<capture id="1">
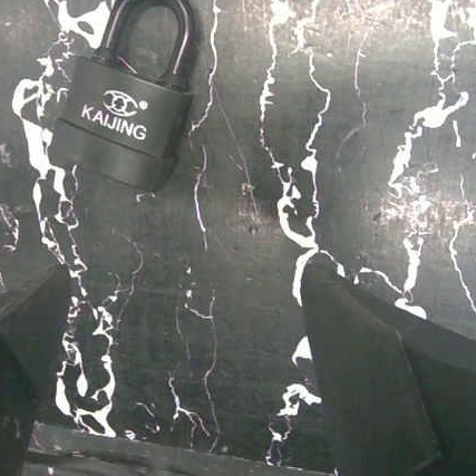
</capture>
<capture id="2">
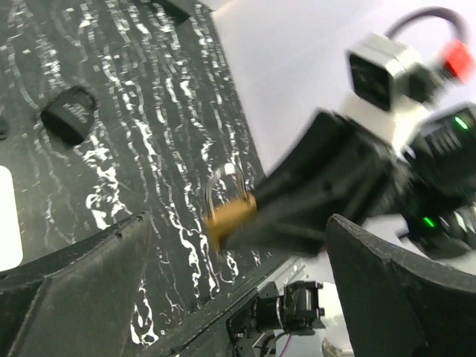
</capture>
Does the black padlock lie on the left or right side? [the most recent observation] left
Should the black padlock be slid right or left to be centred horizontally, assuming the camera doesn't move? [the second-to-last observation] right
